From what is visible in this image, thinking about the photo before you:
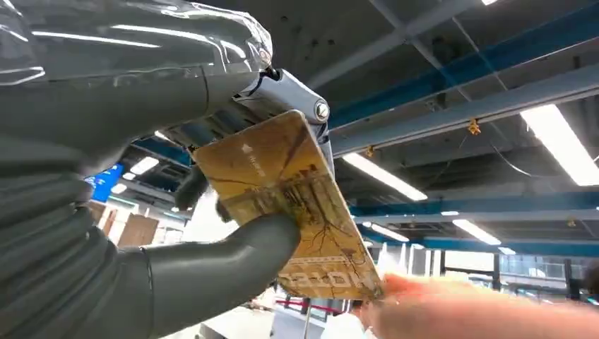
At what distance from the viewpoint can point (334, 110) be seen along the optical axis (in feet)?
9.38
